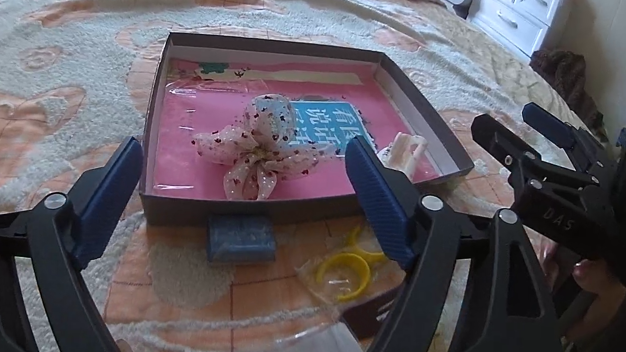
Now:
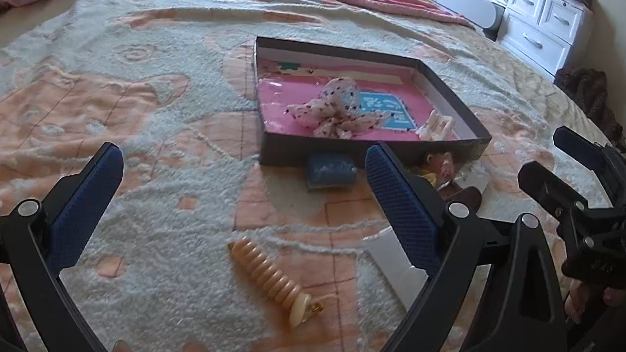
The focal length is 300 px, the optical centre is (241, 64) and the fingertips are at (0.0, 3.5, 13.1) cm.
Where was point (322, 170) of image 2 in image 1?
[224, 247]
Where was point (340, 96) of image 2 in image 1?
[266, 121]
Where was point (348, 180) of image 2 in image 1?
[262, 257]
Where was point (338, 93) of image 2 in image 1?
[263, 117]
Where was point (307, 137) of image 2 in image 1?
[202, 200]
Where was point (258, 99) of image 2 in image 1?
[153, 130]
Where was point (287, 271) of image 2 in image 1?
out of view
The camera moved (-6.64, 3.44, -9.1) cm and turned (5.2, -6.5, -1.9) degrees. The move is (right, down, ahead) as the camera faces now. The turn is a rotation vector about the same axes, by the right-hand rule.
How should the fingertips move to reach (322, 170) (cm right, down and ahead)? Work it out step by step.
In image 1: (224, 247)
Lens distortion: too large to triangulate
Depth ≈ 23.4 cm
Right of the camera ≈ 6.8 cm
Down from the camera ≈ 8.9 cm
Offset = (right, down, depth) - fingertips = (6.8, 8.9, 23.4) - (0.0, 3.5, 13.1) = (6.8, 5.4, 10.3) cm
Between the fingers? no
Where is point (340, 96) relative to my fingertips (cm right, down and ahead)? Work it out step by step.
In image 1: (266, 121)
Lens distortion: small
Corrected for the turn = (266, 121) rotated by (-5.2, 6.5, 1.9) degrees = (299, 152)
Parallax in y = 152 - 96 = 56 px
Pixels from centre = 152 - 64 = 88 px
Depth = (focal length * move down - pixels from centre * move ahead) / parallax = (300 * 3.44 - 88 * (-9.1)) / 56 = (1032 - (-800.8)) / 56 = 1832.8 / 56 = 32.7 cm
Right of the camera ≈ 11.2 cm
Down from the camera ≈ 3.6 cm
Offset = (right, down, depth) - fingertips = (11.2, 3.6, 32.7) - (0.0, 3.5, 13.1) = (11.2, 0.1, 19.6) cm
Between the fingers? no
